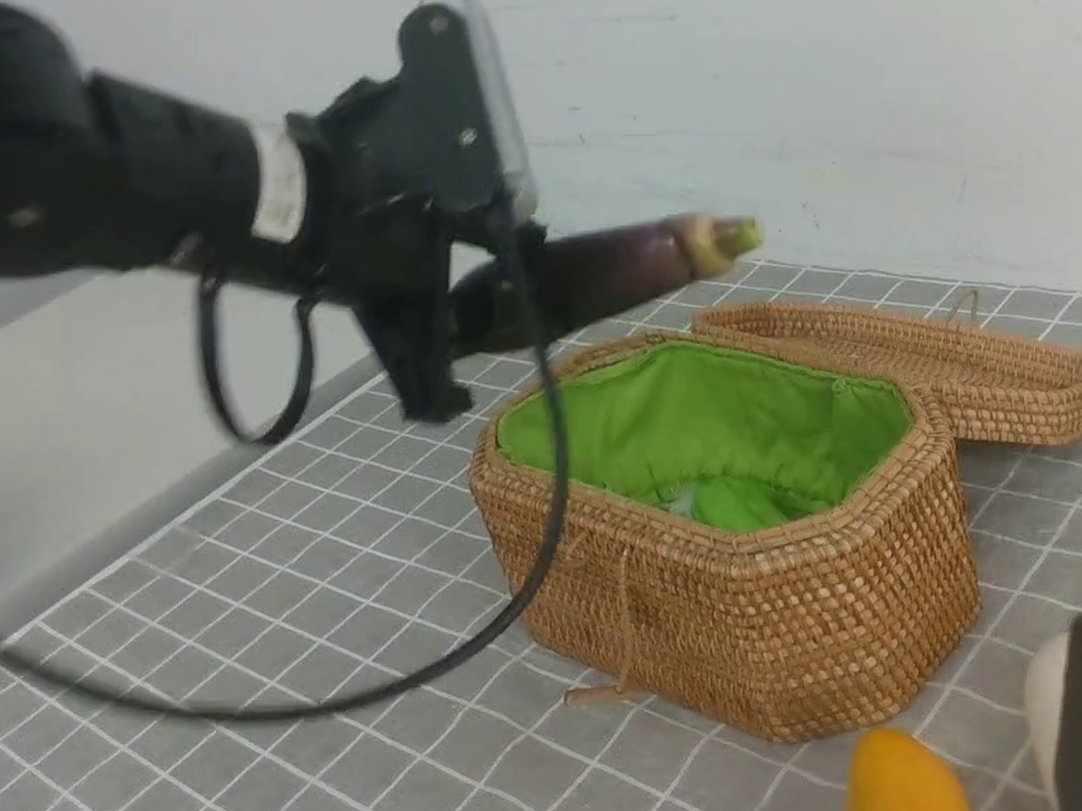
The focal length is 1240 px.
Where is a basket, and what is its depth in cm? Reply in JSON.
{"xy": [787, 621], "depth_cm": 56.7}
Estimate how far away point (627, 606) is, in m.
0.63
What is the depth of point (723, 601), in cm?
57.0
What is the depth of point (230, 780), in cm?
70.6
